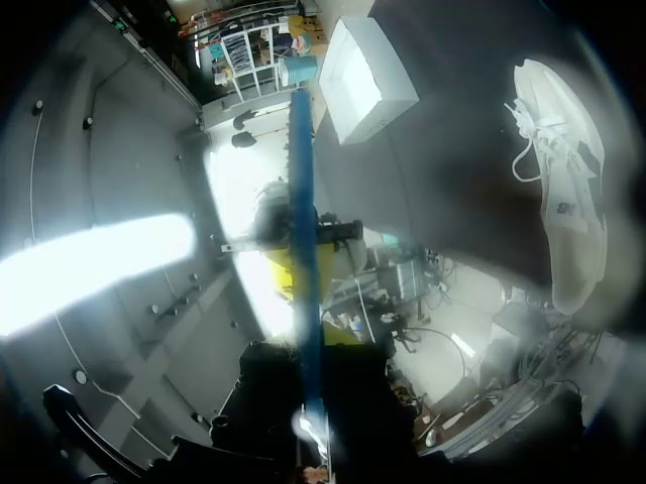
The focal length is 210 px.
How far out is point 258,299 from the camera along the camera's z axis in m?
4.744

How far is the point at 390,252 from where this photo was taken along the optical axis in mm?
2253

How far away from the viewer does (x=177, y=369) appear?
2.240 meters

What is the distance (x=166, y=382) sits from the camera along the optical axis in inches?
74.23

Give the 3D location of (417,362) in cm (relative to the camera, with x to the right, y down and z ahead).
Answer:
(148.6, 172.8, 252.5)

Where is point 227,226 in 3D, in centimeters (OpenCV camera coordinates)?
(-192.7, -40.4, 436.0)

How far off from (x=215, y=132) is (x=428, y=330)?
5.369 m

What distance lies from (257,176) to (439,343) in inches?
171.91

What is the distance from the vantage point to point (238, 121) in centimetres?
390.7

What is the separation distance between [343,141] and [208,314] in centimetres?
415.1

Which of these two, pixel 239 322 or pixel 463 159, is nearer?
pixel 463 159

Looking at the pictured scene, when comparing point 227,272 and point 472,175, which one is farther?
point 227,272

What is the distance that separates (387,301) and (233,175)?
386.6cm

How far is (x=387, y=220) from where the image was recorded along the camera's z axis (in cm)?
78.2

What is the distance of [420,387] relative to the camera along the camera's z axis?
2542 mm

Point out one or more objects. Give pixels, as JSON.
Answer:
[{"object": "insole", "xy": [301, 182]}]

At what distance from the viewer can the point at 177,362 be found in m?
2.311

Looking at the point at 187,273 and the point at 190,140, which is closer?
the point at 187,273
